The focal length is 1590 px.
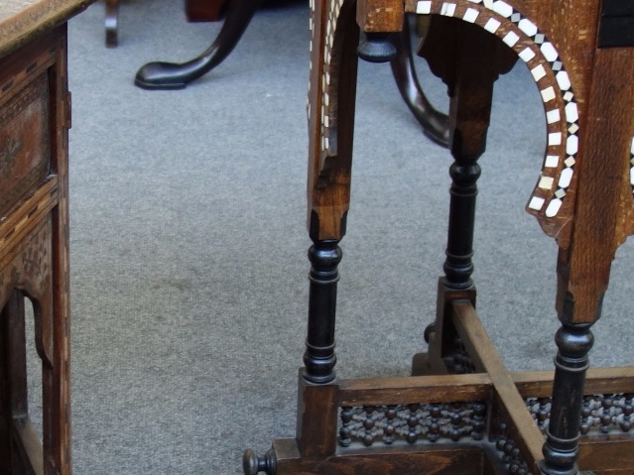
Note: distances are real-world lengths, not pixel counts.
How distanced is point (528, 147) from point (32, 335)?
1.32 m

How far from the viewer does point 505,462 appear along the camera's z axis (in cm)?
227

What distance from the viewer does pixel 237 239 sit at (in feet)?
10.3

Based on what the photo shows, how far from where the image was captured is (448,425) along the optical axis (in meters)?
2.32

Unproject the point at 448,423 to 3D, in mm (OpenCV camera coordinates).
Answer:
(188, 269, 2325)

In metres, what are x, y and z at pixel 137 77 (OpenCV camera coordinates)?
(-0.44, -0.39, 3.87)

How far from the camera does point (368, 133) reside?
363 cm

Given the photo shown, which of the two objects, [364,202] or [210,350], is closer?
[210,350]

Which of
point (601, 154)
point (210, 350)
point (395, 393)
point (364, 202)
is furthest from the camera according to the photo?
point (364, 202)

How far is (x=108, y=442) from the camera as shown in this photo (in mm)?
2489

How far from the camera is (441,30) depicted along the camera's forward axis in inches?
94.2

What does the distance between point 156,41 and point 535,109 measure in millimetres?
997

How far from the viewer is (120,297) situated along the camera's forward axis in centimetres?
290

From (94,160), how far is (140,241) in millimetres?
412

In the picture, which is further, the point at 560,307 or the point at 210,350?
the point at 210,350

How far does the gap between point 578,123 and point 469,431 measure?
2.08ft

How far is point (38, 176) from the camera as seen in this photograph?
1.87m

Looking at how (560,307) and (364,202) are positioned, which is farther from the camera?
(364,202)

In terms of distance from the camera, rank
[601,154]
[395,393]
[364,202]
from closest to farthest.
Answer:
1. [601,154]
2. [395,393]
3. [364,202]

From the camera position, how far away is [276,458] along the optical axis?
2261 mm

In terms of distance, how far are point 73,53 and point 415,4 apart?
243cm

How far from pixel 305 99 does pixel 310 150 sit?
169 centimetres

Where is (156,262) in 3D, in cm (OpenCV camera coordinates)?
(-31, 5, 302)
